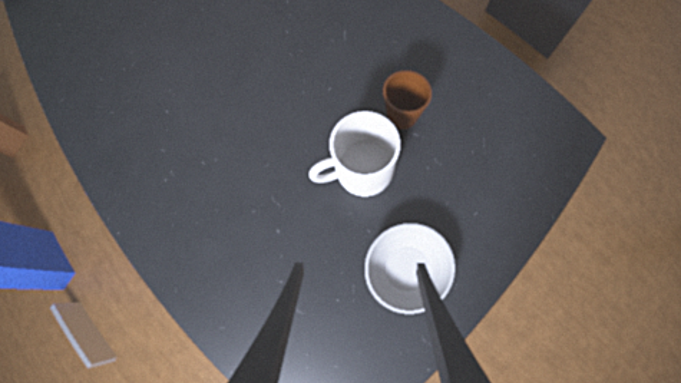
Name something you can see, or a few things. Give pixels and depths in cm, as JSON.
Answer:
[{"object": "mug", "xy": [362, 154], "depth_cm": 55.5}, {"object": "cup", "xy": [406, 98], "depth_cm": 55.4}, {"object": "bowl", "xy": [400, 263], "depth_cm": 51.7}]

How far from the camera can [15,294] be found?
1.509m

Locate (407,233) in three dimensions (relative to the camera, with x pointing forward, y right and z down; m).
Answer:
(0.506, 0.094, 0.059)

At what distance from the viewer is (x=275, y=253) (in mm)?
536

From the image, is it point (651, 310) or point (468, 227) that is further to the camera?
point (651, 310)

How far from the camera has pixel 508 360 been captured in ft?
4.281

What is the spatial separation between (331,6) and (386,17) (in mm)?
105

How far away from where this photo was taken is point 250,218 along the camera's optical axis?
55.0 cm

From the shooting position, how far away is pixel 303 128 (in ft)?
1.887

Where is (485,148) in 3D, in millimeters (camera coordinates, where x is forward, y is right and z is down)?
(548, 230, -68)

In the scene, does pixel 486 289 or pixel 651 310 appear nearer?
pixel 486 289

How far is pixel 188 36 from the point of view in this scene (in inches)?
25.03

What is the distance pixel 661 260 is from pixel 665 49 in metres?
1.364

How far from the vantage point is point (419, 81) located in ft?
1.640

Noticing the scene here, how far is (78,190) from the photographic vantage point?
1605 mm

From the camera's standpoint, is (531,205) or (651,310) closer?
(531,205)

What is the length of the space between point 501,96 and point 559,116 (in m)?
0.116

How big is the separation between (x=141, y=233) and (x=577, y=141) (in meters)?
0.765
